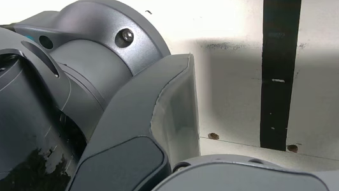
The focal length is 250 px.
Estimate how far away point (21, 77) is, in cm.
10.4
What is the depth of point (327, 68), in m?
0.150
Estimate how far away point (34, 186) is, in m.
0.115
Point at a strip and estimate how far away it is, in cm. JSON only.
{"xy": [282, 48], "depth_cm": 15.2}
